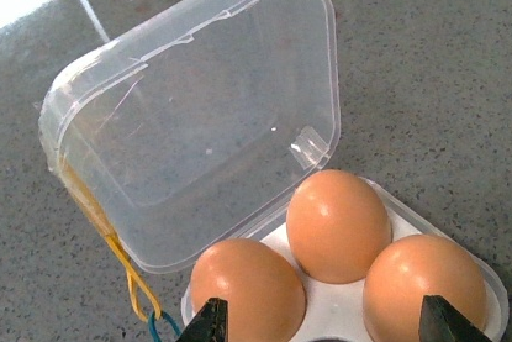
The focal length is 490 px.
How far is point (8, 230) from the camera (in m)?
0.308
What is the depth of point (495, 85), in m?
0.282
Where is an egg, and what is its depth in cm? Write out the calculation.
Location: (338, 227)
Endpoints: (303, 269), (367, 183)
Size in pixels = sqrt((367 - 303)^2 + (269 - 183)^2) = 107 px
Physical size: about 4.0 cm
Depth = focal length * physical size / size in pixels = 490 * 4.0 / 107 = 18.3 cm
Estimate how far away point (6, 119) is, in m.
0.404
